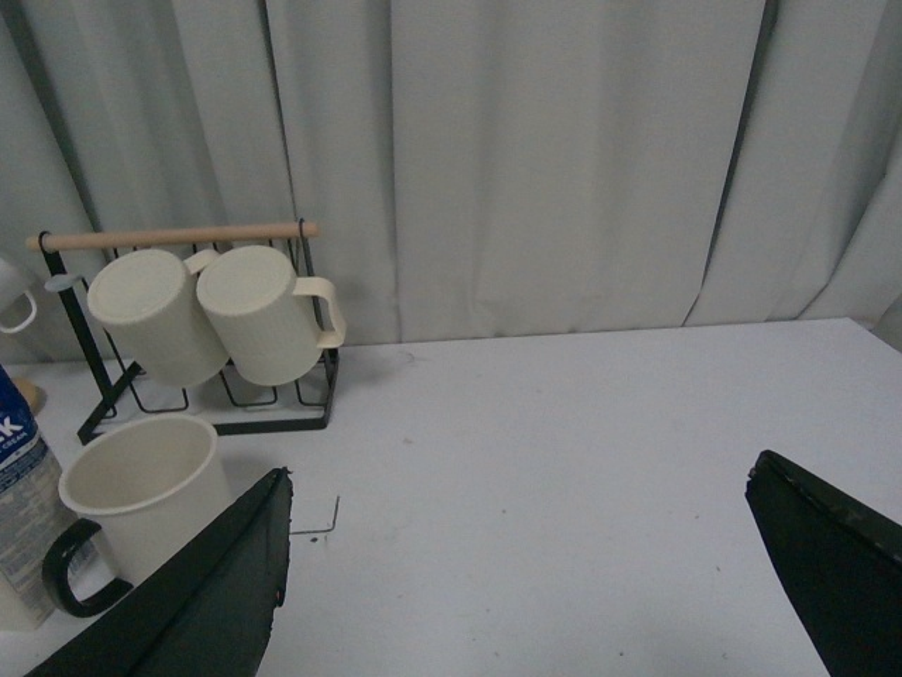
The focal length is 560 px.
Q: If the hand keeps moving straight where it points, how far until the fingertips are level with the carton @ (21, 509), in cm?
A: about 15.6 centimetres
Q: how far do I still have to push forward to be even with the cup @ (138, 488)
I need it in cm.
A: about 21.9 centimetres
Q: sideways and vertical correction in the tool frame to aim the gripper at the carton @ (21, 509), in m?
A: left: 0.259 metres / down: 0.175 metres
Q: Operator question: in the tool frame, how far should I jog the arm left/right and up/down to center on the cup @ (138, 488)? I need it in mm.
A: left: 234 millimetres / down: 221 millimetres
